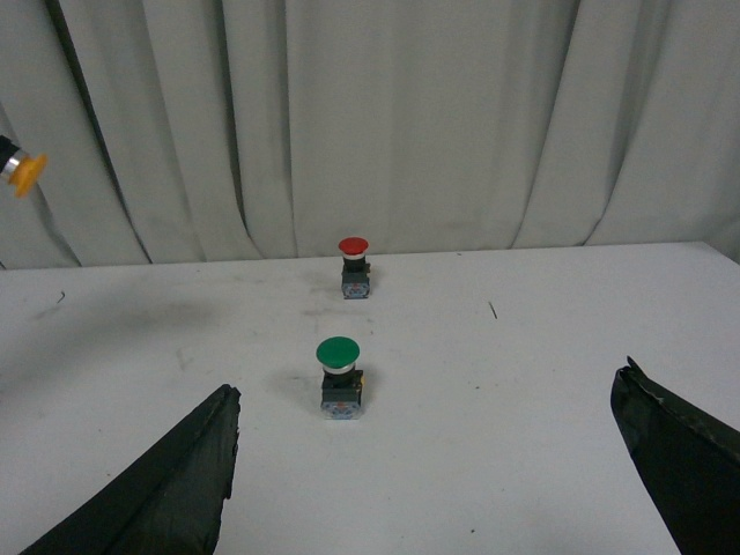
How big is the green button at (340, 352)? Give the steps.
True span ≈ 3.6 cm
Endpoints: (317, 352), (359, 352)
Span in the image = 359 - 317 = 42 px
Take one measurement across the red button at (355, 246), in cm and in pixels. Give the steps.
True span ≈ 3.7 cm
Endpoints: (339, 246), (368, 246)
Span in the image = 368 - 339 = 29 px
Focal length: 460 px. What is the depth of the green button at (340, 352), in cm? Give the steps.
Depth = focal length × true span / span in the image = 460 × 3.6 / 42 = 39.4 cm
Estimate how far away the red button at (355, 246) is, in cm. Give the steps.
Depth = focal length × true span / span in the image = 460 × 3.7 / 29 = 58.7 cm
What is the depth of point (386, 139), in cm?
59.6
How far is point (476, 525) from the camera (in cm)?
34.4
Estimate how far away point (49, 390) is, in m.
0.48
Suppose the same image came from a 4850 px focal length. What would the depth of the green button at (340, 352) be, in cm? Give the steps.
Depth = focal length × true span / span in the image = 4850 × 3.6 / 42 = 415.7 cm
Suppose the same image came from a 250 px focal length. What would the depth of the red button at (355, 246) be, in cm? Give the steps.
Depth = focal length × true span / span in the image = 250 × 3.7 / 29 = 31.9 cm
